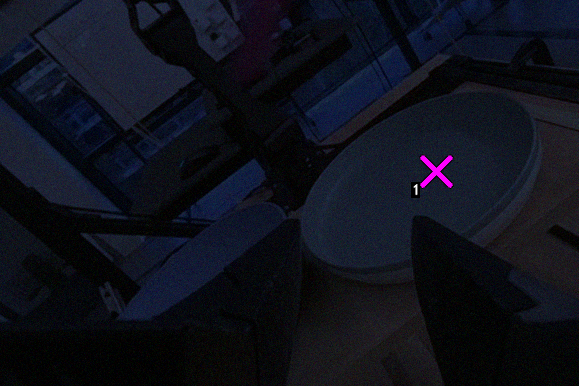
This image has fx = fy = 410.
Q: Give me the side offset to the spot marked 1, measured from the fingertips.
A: 8cm to the right
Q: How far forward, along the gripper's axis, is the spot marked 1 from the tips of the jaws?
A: 20cm
